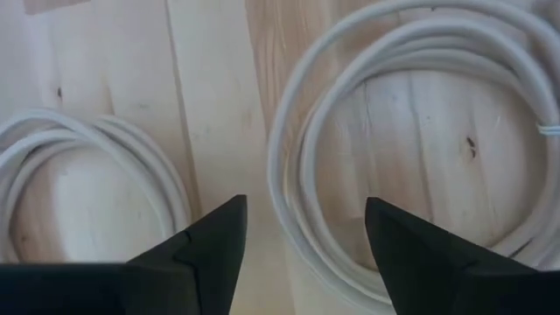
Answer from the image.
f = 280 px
What is the distance between the camera and pixel (312, 173), in centimetres? -> Maybe 14.4 cm.
Say how much deeper pixel (88, 228) sits than pixel (512, 102). Give it in centimetres. -> Estimated 3.4 cm.
Order pixel (85, 55) and the beige-white coil at (411, 150) by distance to the camera: which is closest? -> The beige-white coil at (411, 150) is the nearer one.
For this image, determine the depth of pixel (505, 30). Give it in centimetres. -> About 13.6 cm.
Estimate how far from the lens pixel (398, 171) is. Give it in centimetres. -> The camera is 14.6 cm from pixel (398, 171).
Give me the range from the camera to pixel (88, 71). Give it in centimetres. -> The camera is 16.8 cm from pixel (88, 71).
Give an estimate of the distance between the beige-white coil at (411, 150) and pixel (85, 55). Give it in centimetres. -> 19.4 cm or so.
